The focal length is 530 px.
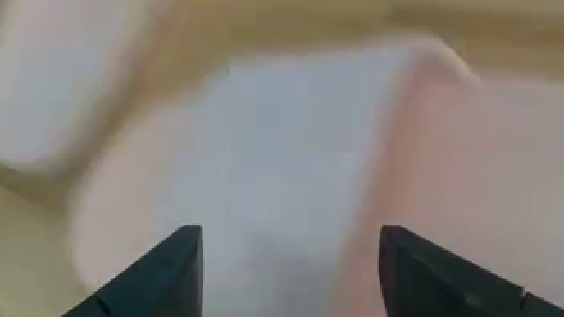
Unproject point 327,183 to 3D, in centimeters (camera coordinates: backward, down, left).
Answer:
(-19.4, 0.9, -1.6)

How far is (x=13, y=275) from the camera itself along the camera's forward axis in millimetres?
247

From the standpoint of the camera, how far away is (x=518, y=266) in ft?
0.523

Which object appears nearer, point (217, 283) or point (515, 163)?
point (515, 163)

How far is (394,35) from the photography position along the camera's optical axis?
7.90 inches

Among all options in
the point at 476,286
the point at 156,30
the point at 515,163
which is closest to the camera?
the point at 476,286

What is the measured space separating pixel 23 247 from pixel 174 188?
3.50 inches

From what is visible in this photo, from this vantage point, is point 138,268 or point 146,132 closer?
point 138,268

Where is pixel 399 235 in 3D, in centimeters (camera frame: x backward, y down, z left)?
(-10.4, 1.5, -2.2)

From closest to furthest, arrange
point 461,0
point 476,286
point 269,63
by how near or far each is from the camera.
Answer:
point 476,286
point 461,0
point 269,63

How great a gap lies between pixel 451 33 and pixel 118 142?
15.0 centimetres

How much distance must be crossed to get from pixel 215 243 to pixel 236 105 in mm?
57

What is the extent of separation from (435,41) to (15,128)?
0.714 feet

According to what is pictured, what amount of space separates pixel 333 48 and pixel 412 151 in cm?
5.4

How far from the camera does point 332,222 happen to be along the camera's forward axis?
0.188 metres

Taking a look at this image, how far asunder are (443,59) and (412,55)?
0.011m

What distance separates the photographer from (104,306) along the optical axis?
70 mm

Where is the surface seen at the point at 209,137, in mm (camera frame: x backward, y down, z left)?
(-222, -9, 31)

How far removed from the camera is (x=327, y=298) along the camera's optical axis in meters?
0.181

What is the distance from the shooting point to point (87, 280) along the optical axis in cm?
22.6

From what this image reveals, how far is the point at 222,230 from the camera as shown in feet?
0.676

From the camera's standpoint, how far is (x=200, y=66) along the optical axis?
0.777ft

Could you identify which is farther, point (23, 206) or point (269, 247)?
point (23, 206)
